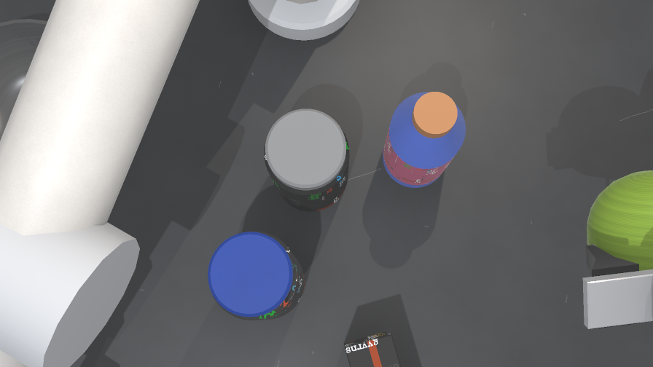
[INFO] nearer item, the bottle at 423,138 vs the spot at pixel 484,349: The bottle at 423,138
[INFO] depth to the jar at 255,277: 54.2 centimeters
[INFO] estimated depth of the spot at pixel 162,327: 68.3 centimeters
